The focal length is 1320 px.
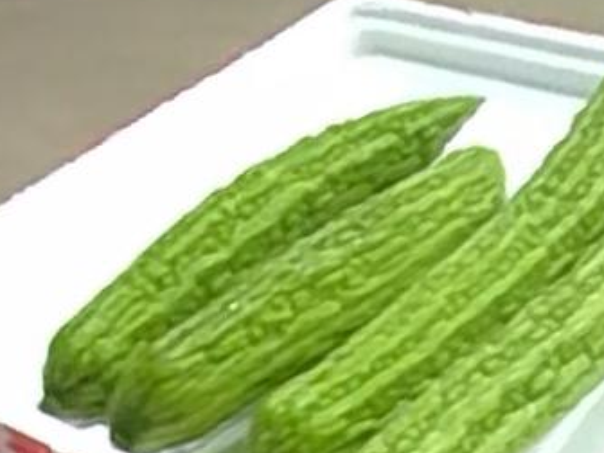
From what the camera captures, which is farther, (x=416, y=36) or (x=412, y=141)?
(x=416, y=36)

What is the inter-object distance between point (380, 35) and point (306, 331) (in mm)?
384

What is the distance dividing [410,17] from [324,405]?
1.446 feet

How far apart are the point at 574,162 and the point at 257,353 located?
7.28 inches

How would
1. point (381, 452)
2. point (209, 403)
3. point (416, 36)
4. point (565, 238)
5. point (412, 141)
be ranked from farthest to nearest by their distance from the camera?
point (416, 36), point (412, 141), point (565, 238), point (209, 403), point (381, 452)

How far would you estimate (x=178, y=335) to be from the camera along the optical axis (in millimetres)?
512

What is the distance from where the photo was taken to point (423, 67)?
2.976 ft

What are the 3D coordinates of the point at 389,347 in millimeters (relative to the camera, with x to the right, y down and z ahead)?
(34, 47, 514)

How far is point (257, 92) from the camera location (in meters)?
0.827

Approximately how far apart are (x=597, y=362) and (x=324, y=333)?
111mm

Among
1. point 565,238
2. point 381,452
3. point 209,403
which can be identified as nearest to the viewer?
point 381,452

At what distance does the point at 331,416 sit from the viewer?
487 mm

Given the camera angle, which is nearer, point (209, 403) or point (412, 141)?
point (209, 403)

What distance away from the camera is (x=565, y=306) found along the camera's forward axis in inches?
20.60

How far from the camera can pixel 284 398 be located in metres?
0.497

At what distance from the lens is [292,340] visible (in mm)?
530

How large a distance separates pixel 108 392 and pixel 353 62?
0.411m

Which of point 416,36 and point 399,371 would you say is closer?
point 399,371

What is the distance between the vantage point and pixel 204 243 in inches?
22.98

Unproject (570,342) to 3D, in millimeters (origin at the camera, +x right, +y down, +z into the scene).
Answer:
(105, 45, 510)

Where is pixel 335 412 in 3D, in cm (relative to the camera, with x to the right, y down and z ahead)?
(1.2, 6.9, 48.9)

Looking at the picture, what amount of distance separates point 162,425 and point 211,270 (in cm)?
10.1

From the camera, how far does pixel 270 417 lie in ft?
1.572
